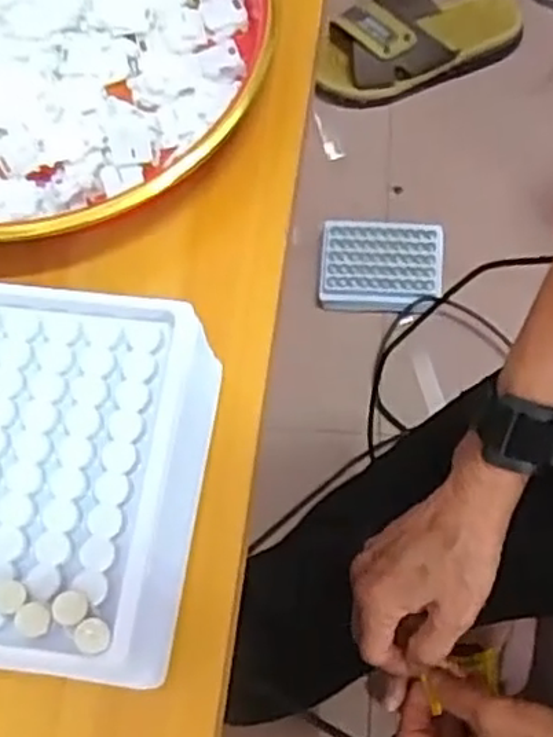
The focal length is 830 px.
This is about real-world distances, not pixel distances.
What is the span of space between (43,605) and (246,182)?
21.1 centimetres

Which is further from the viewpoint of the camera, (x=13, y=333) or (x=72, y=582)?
(x=13, y=333)

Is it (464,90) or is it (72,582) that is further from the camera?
(464,90)

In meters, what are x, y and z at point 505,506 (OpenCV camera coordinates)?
(0.114, 0.070, 0.398)

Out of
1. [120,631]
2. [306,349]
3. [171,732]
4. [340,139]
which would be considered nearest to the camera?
[120,631]

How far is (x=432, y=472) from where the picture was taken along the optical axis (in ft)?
1.670

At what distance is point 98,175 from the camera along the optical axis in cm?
38.7

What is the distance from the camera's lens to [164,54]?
41.1 centimetres

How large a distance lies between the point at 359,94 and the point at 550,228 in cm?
27.7

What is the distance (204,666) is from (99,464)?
0.086 meters

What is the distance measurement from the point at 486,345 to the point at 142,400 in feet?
2.005

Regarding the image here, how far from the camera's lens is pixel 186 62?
0.408m

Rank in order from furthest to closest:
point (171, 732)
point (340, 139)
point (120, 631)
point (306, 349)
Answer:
point (340, 139) > point (306, 349) > point (171, 732) > point (120, 631)

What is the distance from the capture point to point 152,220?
386 mm

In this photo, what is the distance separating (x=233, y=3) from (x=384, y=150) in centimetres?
60.5

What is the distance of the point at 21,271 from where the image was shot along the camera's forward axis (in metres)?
0.381

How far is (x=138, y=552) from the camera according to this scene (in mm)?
279

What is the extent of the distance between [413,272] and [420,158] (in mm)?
179

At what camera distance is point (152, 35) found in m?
0.418

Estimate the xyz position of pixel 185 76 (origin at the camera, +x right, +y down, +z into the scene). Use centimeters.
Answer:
(-4.0, -13.2, 40.6)

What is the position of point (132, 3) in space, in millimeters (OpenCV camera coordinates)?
(-66, -170, 422)

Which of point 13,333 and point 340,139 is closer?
point 13,333

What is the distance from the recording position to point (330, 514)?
0.530m
